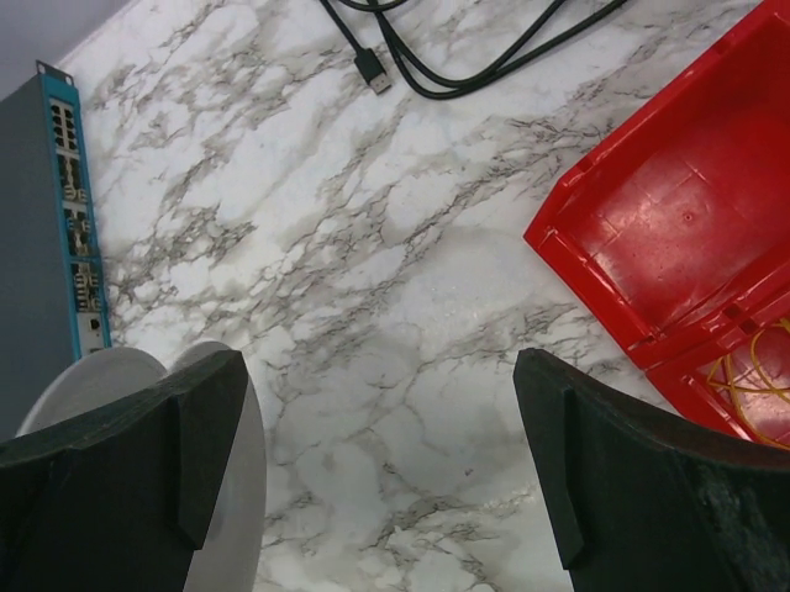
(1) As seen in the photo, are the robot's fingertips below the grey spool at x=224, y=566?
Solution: no
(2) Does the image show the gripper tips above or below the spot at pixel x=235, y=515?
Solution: above
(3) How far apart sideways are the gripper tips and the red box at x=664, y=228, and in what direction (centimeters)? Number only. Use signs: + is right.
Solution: +19.2
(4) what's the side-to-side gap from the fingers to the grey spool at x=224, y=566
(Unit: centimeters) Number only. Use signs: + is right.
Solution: -10.5
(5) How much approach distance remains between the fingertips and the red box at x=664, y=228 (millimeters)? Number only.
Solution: 169
